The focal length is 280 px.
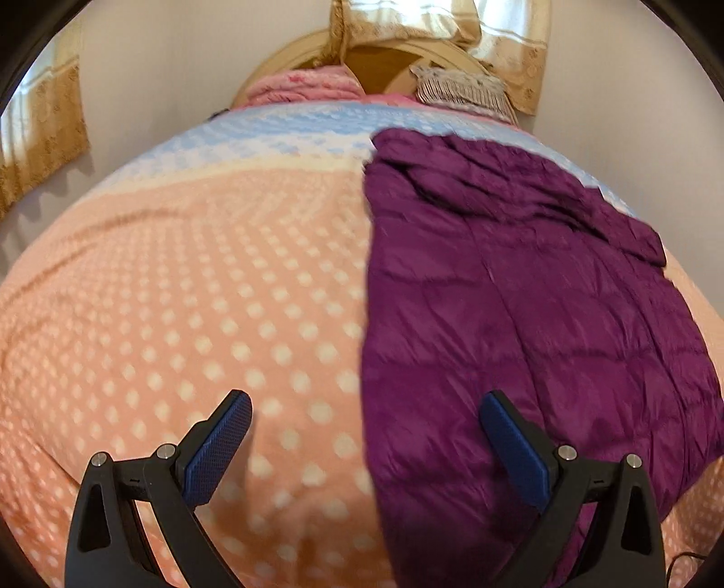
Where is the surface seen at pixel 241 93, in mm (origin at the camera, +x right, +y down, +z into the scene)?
(-847, -1485, 1320)

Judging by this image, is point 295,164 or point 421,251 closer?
point 421,251

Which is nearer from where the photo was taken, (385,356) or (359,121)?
(385,356)

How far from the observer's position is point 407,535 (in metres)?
0.072

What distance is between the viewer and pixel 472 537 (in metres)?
0.068

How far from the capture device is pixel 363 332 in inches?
5.66

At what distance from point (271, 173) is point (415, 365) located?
307 mm

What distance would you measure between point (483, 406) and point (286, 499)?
0.087 metres

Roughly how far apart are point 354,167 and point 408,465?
34.2 cm

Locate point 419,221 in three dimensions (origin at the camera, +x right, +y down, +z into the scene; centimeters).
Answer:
(4.1, -6.7, 19.9)

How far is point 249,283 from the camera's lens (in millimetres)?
166

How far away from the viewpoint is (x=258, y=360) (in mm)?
131

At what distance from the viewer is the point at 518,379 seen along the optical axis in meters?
0.113

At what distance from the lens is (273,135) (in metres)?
0.452

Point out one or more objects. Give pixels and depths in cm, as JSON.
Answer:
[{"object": "single peach bedspread", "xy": [180, 294], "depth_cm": 15.6}]

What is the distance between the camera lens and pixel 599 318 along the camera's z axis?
13.6cm

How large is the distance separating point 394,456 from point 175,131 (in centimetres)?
242.3

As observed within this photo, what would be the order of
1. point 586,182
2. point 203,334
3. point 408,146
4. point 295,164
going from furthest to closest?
point 586,182 → point 295,164 → point 408,146 → point 203,334
